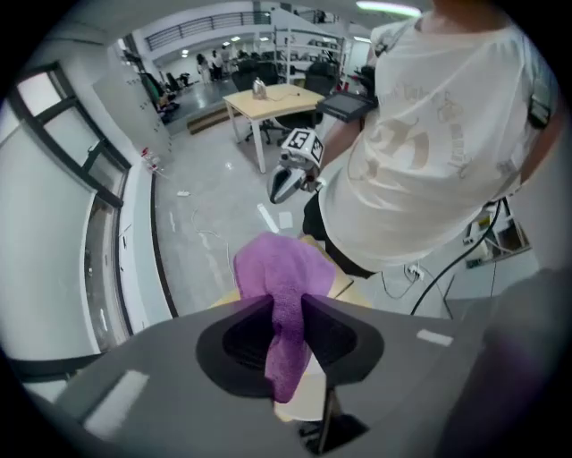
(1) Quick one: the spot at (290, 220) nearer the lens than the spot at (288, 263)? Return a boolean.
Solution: false
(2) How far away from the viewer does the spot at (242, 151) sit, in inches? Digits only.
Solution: 72.1
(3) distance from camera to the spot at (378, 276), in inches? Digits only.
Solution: 46.6
